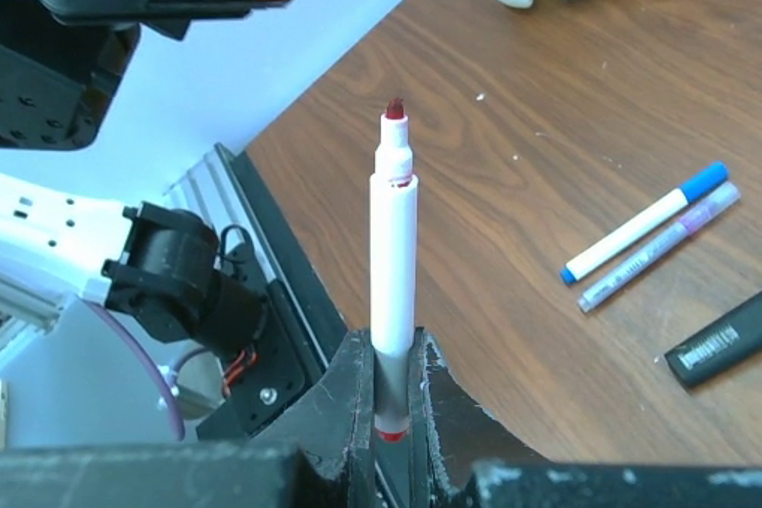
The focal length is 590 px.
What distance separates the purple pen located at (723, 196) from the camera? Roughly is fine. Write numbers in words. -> Three hundred sixty-two millimetres
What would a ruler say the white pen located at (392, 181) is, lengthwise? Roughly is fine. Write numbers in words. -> Seventy-two millimetres
